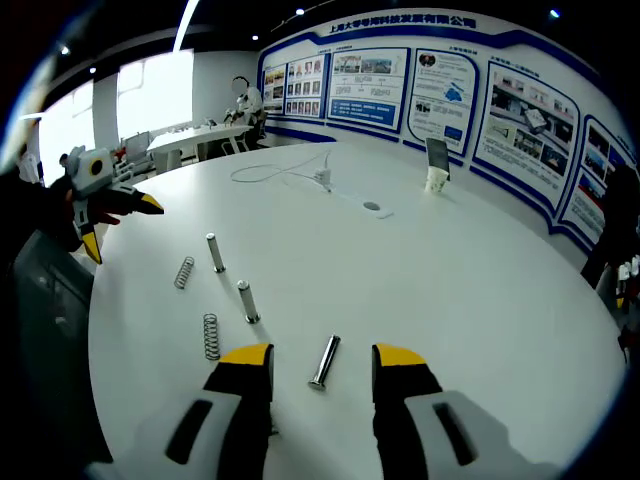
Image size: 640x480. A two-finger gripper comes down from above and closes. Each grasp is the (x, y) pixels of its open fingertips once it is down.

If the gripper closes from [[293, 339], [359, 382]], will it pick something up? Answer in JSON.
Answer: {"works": false, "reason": "slips"}

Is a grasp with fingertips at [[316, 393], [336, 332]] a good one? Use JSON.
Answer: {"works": true}

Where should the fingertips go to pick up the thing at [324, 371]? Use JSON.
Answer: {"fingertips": [[315, 398], [333, 328]]}

